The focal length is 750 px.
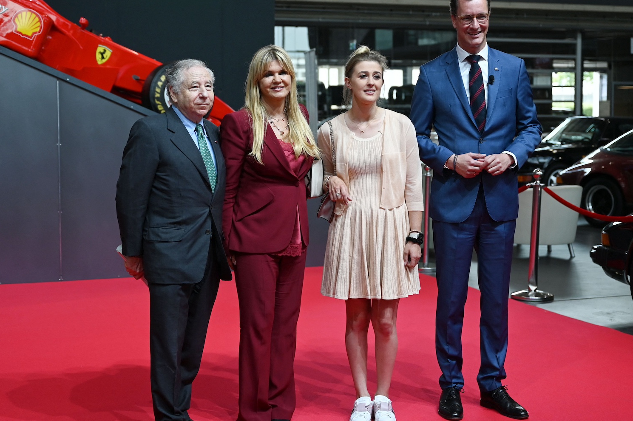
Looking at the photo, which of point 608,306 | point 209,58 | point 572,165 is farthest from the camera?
point 572,165

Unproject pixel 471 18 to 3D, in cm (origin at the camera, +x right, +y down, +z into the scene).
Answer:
(71, -88, 341)

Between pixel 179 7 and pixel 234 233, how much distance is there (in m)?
5.97

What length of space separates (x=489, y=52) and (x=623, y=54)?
22.8 m

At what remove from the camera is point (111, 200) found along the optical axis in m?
6.65

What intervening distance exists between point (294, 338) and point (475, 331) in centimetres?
193

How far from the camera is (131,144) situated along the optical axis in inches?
116

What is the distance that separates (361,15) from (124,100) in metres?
13.9

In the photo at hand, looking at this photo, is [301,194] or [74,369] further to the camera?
[74,369]

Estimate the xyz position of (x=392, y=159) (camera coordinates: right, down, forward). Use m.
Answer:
(0.33, -0.22, 3.30)

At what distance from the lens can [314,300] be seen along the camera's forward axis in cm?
588

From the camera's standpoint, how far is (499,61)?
11.5 ft

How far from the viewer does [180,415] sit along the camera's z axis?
120 inches

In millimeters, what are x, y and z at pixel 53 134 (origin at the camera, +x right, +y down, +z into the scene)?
(-2279, -656, 6439)

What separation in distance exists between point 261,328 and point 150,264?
1.89 feet

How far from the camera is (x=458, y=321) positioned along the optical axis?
140 inches

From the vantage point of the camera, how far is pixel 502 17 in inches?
809

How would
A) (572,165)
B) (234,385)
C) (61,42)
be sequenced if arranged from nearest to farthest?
(234,385) → (61,42) → (572,165)

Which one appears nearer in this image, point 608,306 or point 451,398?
point 451,398

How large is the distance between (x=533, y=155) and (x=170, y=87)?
10502 millimetres

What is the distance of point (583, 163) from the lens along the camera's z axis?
10.5 m

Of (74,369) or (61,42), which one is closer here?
(74,369)

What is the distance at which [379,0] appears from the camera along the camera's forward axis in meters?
18.9
